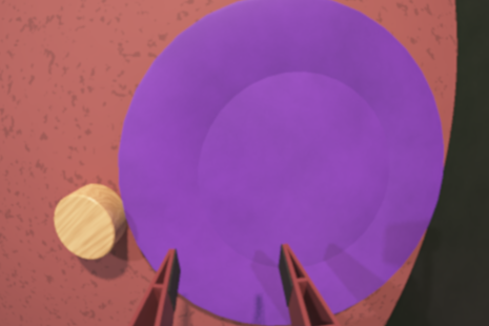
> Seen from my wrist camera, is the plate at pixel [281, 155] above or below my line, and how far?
1.0 in up
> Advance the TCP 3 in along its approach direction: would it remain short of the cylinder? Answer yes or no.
no
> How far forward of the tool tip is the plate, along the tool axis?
approximately 2.9 in
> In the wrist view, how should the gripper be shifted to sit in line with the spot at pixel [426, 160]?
6.7 in right and 1.1 in up
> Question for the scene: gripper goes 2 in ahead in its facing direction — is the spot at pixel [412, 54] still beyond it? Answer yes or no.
yes
